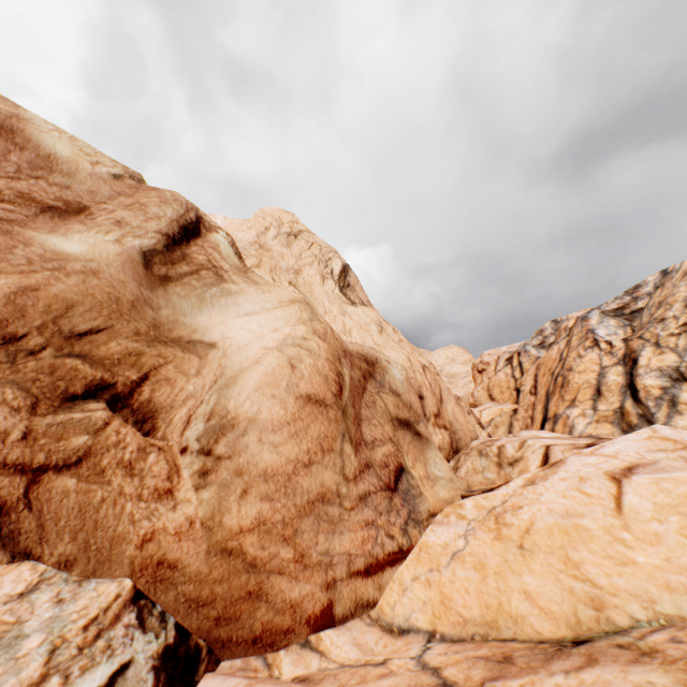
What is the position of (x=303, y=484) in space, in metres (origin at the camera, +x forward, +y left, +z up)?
(6.64, 0.78, -2.73)

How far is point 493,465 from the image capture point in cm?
1022

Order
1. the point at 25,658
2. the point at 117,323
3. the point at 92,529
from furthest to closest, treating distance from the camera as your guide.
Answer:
the point at 117,323, the point at 92,529, the point at 25,658

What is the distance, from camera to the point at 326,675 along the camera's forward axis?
546 cm

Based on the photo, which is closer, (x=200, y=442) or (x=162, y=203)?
(x=200, y=442)

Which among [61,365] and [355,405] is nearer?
[61,365]

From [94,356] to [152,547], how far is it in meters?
3.40

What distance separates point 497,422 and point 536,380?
4.86 m

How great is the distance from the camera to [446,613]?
6262 mm

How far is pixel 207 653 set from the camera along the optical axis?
5.89 m

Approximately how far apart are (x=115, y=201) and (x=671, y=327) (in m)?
22.7

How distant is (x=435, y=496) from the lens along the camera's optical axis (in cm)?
878

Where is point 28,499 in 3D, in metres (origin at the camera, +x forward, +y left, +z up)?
(5.27, 4.83, -2.40)

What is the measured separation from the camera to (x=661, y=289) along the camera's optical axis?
1973 centimetres

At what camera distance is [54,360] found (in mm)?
5816

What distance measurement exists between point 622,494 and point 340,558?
5.33 meters

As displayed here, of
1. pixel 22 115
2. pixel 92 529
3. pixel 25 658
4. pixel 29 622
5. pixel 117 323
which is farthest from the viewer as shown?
pixel 22 115

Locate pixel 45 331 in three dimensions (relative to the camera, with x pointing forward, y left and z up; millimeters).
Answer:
(5988, 5193, 215)

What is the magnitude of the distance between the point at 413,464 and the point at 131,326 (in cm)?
738

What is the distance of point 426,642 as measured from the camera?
612 cm

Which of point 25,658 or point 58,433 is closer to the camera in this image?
point 25,658

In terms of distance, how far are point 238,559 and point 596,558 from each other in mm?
5996

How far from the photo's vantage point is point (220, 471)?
20.1ft
